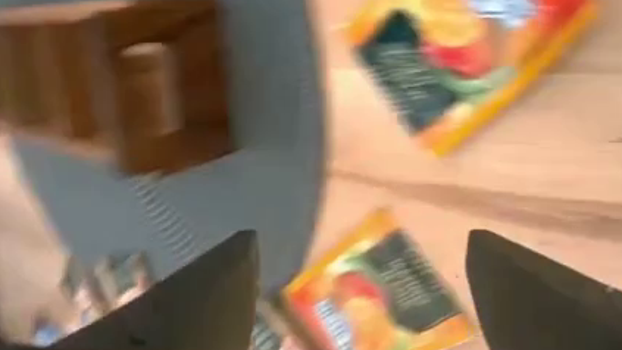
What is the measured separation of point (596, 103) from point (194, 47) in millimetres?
166

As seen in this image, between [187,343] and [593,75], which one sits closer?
[187,343]

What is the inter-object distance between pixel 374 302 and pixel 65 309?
0.394 m

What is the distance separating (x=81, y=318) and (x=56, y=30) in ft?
0.967

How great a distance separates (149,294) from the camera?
0.072 meters

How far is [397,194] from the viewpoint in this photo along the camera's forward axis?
202mm

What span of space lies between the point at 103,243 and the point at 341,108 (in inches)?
10.45

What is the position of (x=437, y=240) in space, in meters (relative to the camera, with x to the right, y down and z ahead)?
(0.052, 0.027, 0.196)

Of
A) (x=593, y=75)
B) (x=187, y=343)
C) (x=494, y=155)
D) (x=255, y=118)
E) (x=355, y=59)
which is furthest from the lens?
(x=255, y=118)

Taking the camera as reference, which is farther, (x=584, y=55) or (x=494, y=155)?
(x=494, y=155)

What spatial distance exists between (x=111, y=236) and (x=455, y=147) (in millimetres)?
290

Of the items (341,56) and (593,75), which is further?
(341,56)

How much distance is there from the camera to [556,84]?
0.495ft

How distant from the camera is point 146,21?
0.201 meters

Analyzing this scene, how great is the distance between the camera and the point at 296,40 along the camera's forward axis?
0.679 feet

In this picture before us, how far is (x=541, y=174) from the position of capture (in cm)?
16.2

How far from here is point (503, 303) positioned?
0.091 metres

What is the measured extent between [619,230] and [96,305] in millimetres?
404

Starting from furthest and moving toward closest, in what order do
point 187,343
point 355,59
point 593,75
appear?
point 355,59 → point 593,75 → point 187,343

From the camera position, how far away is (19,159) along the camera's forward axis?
1.441 feet

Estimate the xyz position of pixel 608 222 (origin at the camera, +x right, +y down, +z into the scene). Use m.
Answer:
(0.098, 0.016, 0.154)

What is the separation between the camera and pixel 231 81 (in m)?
0.240

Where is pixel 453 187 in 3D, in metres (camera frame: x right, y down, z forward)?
(0.056, 0.005, 0.184)
